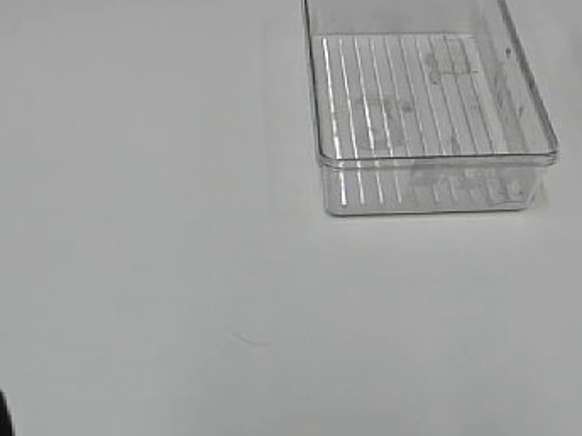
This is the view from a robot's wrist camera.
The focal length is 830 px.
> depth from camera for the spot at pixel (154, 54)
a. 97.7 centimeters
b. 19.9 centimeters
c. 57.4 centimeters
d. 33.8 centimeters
c.
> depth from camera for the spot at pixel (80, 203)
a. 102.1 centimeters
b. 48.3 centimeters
b.
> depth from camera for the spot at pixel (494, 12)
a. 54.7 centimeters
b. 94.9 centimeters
a.
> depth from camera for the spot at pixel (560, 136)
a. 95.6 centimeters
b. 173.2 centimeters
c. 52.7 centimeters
c.
